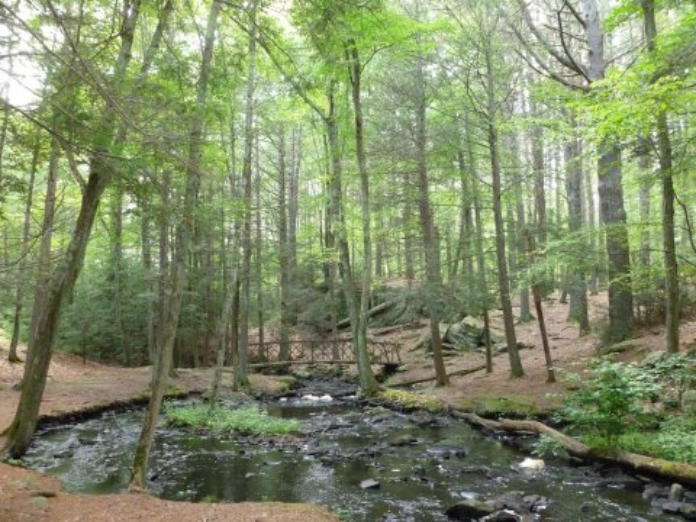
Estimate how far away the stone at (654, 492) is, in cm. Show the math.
Opposite edges: (642, 493), (667, 492)
True span ~ 30.3 cm
Apparent span = sqrt((667 - 642)**2 + (493 - 492)**2) = 25 px
Focal length ~ 520 px
Depth = focal length * true span / apparent span = 520 * 30.3 / 25 = 630.2 cm
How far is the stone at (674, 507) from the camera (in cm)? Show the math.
Opposite edges: (661, 504), (681, 509)
True span ~ 22.6 cm
Apparent span = sqrt((681 - 661)**2 + (509 - 504)**2) = 21 px
Depth = focal length * true span / apparent span = 520 * 22.6 / 21 = 559.6 cm
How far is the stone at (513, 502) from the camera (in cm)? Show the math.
Opposite edges: (496, 500), (524, 500)
True span ~ 32.6 cm
Apparent span = 524 - 496 = 28 px
Depth = focal length * true span / apparent span = 520 * 32.6 / 28 = 605.4 cm
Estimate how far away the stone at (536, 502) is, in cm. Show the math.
Opposite edges: (522, 503), (549, 503)
True span ~ 31.7 cm
Apparent span = 549 - 522 = 27 px
Depth = focal length * true span / apparent span = 520 * 31.7 / 27 = 610.5 cm
